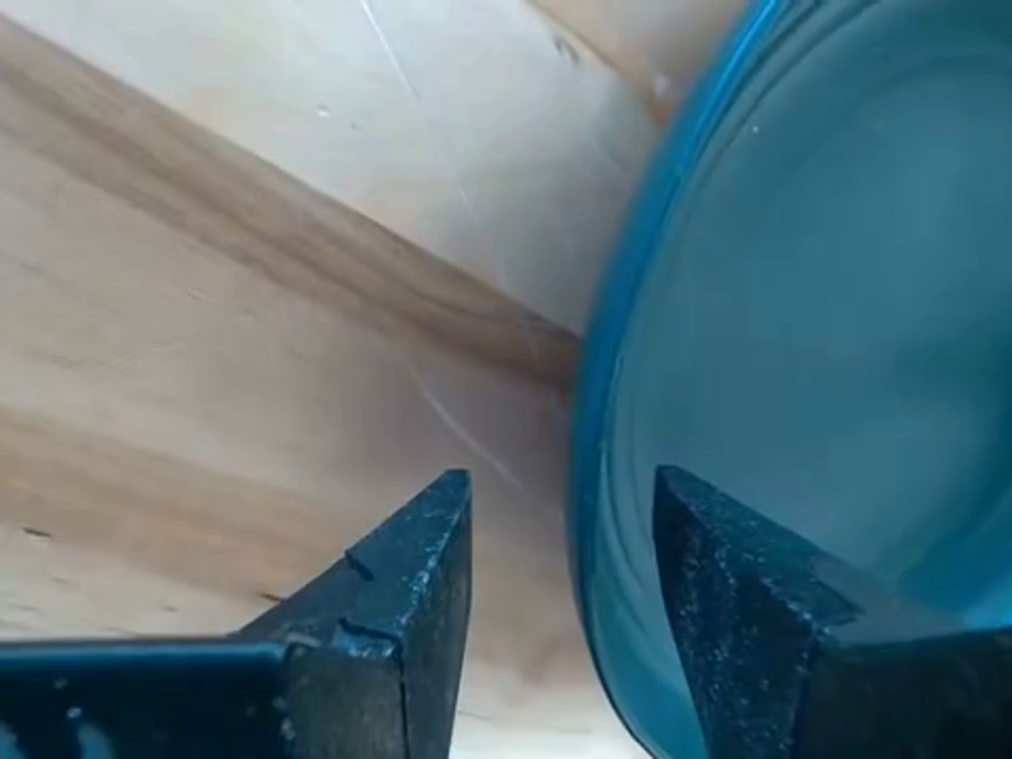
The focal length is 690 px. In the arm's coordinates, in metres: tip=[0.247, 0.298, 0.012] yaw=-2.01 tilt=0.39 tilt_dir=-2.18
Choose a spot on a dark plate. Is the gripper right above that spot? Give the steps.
Dark plate: pixel (913, 317)
Where the gripper would land: (519, 438)
Gap right in the image ≈ 0.095 m
Gap up in the image ≈ 0.012 m
Image right, in the arm's axes = (cos(yaw), sin(yaw)) = (cos(-2.01), sin(-2.01)) = (-0.425, -0.905)
Image up, in the arm's axes = (-sin(yaw), cos(yaw)) = (0.905, -0.425)
Move = gap right × image right + gap up × image up = 0.095 × (-0.425, -0.905) + 0.012 × (0.905, -0.425) = (-0.030, -0.091) m
Goal = tip + move = (0.247, 0.298) + (-0.030, -0.091) = (0.217, 0.207) m
Length of the move = √((-0.030)² + (-0.091)²) = 0.096 m
Lined up (within 0.02 m)? 0.096 ≥ 0.02, so no
